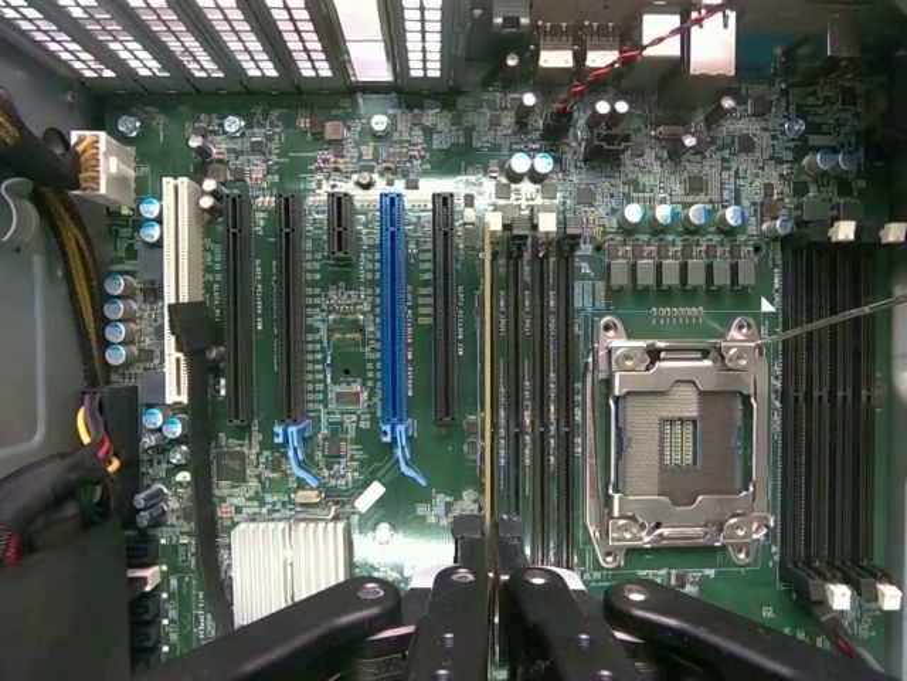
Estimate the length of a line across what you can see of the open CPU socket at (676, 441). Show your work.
Actual size ≈ 8.5 cm
Edge pixels: (675, 341), (679, 546)
Size in pixels = √((679 - 675)² + (546 - 341)²) = 205 px
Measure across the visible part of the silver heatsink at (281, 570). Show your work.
Actual size ≈ 4.7 cm
Edge pixels: (232, 574), (350, 565)
Size in pixels = √((350 - 232)² + (574 - 565)²) = 118 px
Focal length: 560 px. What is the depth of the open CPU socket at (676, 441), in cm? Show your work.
Distance = focal length × actual size / size in pixels = 560 × 8.5 / 205 = 23.2 cm
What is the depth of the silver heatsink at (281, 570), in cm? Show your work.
Distance = focal length × actual size / size in pixels = 560 × 4.7 / 118 = 22.3 cm
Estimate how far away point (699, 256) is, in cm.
23.2
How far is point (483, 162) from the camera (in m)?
0.229
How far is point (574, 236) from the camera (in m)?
0.212
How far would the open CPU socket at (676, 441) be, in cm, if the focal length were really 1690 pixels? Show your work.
Distance = focal length × actual size / size in pixels = 1690 × 8.5 / 205 = 70.1 cm
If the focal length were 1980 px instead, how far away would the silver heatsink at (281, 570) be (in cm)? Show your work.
Distance = focal length × actual size / size in pixels = 1980 × 4.7 / 118 = 78.9 cm
